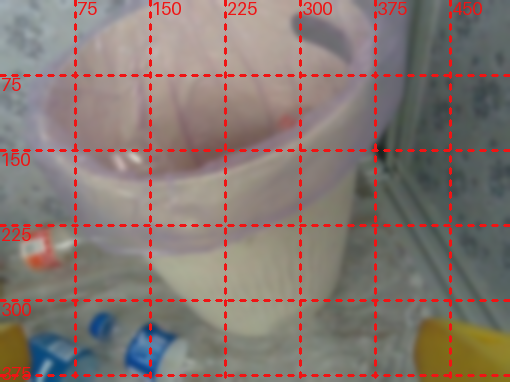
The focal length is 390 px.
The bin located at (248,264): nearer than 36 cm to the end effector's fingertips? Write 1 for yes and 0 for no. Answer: 1
